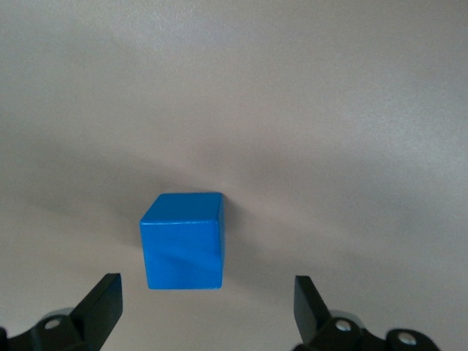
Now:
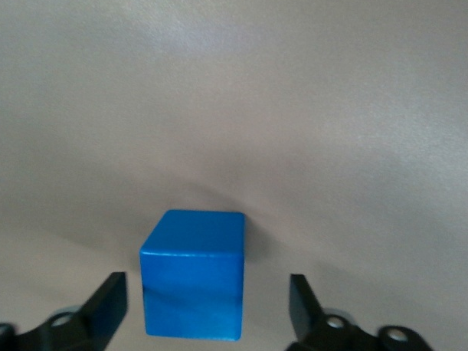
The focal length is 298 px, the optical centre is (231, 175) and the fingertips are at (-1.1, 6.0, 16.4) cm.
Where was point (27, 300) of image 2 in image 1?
[46, 274]
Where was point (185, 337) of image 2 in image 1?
[179, 288]
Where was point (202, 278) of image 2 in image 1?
[189, 240]
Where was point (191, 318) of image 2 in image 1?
[182, 272]
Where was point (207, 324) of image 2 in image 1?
[195, 276]
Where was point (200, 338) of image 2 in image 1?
[190, 288]
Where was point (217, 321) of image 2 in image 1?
[202, 273]
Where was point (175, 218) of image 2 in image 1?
[166, 199]
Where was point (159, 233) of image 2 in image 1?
[154, 209]
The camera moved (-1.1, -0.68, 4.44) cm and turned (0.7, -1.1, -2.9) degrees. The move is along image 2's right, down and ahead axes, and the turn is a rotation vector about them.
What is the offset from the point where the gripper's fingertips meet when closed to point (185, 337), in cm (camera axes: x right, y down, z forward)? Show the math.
Same point in image 1: (179, 288)
Lens distortion: small
With the camera's turn undone = (179, 288) rotated by (-0.7, 1.1, 2.9) degrees = (179, 289)
Disparity in y = 289 − 337 = -48 px
Pixels from centre = 289 − 175 = 114 px
Depth = (focal length × move down − pixels from centre × move ahead) ÷ disparity = (298 × (-0.68) − 114 × 4.44) ÷ (-48) = (-202.64 − 506.16) ÷ (-48) = -708.8 ÷ (-48) = 14.8 cm
Right of the camera ≈ -2.3 cm
Down from the camera ≈ 8.2 cm
Offset = (right, down, depth) − fingertips = (-2.3, 8.2, 14.8) − (-1.1, 6.0, 16.4) = (-1.2, 2.2, -1.6) cm
Would the fingertips close on that exact spot? no
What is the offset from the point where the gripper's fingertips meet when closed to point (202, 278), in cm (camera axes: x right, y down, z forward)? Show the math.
Same point in image 1: (189, 240)
Lens distortion: small
With the camera's turn undone = (189, 240) rotated by (-0.7, 1.1, 2.9) degrees = (191, 242)
Disparity in y = 242 − 278 = -36 px
Pixels from centre = 242 − 175 = 67 px
Depth = (focal length × move down − pixels from centre × move ahead) ÷ disparity = (298 × (-0.68) − 67 × 4.44) ÷ (-36) = (-202.64 − 297.48) ÷ (-36) = -500.12 ÷ (-36) = 13.9 cm
Right of the camera = (x − centre x) × depth ÷ focal length = (202 − 231) × 13.9 ÷ 298 = -1.4 cm
Down from the camera = (y − centre y) × depth ÷ focal length = (278 − 175) × 13.9 ÷ 298 = 4.8 cm
Offset = (right, down, depth) − fingertips = (-1.4, 4.8, 13.9) − (-1.1, 6.0, 16.4) = (-0.3, -1.2, -2.5) cm
Would the fingertips close on that exact spot? maybe
